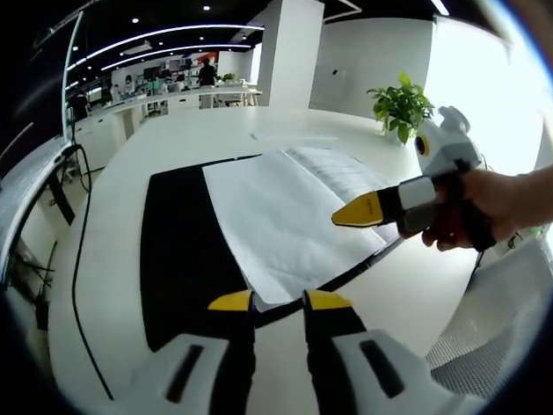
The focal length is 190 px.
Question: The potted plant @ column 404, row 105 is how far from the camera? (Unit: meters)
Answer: 0.605 m.

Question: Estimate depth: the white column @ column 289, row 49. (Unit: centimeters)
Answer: 203.6 cm.

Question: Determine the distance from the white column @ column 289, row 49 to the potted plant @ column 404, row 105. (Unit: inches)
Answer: 95.3 in.

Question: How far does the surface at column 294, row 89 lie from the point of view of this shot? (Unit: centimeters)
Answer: 255.0 cm.

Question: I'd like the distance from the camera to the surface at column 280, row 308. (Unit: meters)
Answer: 0.156 m.

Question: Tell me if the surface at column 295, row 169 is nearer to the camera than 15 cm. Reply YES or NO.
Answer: NO.

